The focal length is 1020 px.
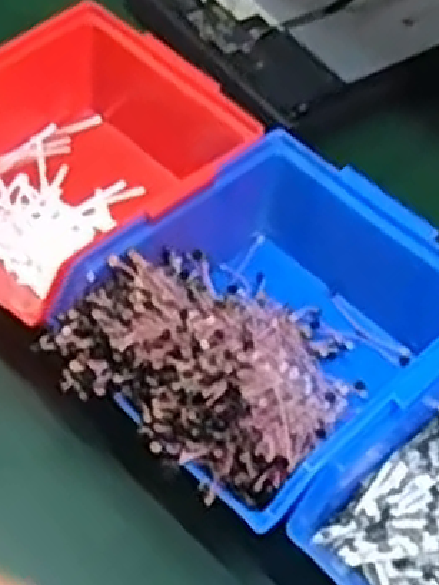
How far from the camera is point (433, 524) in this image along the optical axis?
0.39 metres

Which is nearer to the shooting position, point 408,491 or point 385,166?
point 408,491

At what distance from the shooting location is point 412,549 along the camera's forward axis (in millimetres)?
387

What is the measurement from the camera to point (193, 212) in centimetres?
42.5

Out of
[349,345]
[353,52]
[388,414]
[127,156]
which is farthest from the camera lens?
[353,52]

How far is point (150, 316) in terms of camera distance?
396mm

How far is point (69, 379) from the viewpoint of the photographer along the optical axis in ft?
1.24

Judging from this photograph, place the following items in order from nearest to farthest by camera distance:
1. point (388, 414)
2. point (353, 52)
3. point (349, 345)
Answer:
point (388, 414), point (349, 345), point (353, 52)

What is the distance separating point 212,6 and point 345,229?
17.7 centimetres

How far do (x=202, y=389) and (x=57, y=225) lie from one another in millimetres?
136

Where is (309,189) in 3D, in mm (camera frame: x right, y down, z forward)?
(42, -48, 474)

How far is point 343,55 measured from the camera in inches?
22.40

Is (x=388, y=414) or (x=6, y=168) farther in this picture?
(x=6, y=168)

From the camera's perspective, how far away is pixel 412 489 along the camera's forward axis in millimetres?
398

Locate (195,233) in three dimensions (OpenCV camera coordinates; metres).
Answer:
(-0.011, -0.025, 0.439)

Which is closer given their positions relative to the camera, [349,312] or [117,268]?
[117,268]

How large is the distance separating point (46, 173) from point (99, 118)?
48mm

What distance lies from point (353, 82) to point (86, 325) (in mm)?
243

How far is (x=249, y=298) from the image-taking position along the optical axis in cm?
46.0

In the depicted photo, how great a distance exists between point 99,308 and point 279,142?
0.11 m

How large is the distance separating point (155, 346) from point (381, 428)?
0.09m

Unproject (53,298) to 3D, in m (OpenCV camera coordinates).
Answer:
(-0.065, 0.002, 0.396)

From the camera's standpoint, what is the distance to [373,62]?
0.57m
